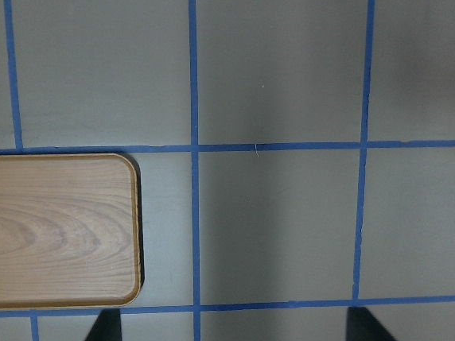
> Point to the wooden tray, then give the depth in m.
(x=33, y=230), 0.53 metres
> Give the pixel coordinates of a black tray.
This image doesn't seem to have a black tray in it.
